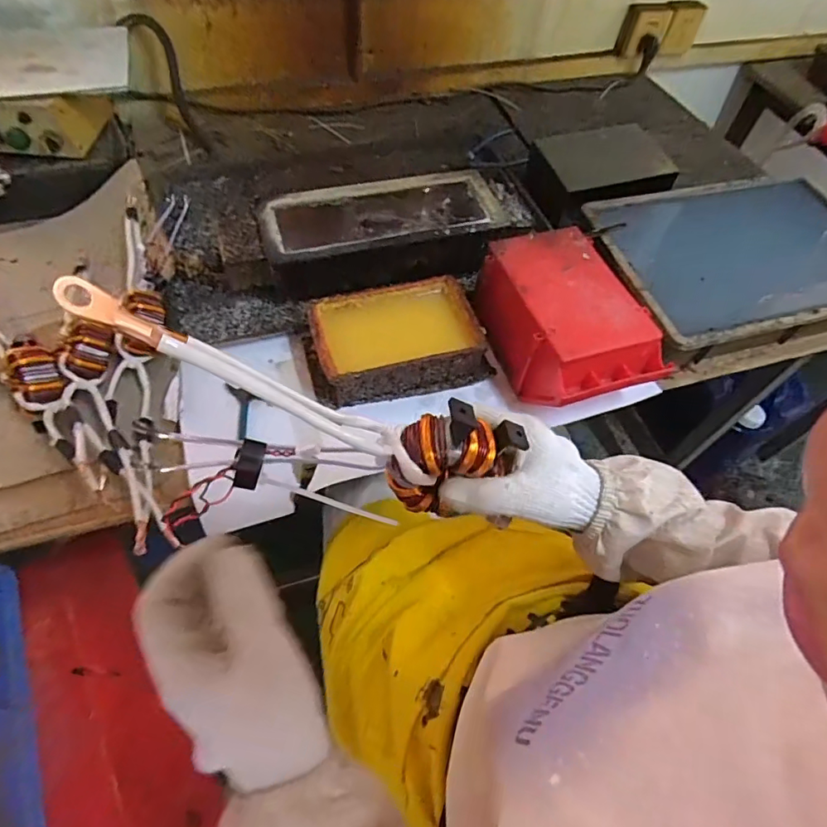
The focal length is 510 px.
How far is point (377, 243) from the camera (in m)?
0.716
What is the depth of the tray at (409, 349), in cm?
66.2
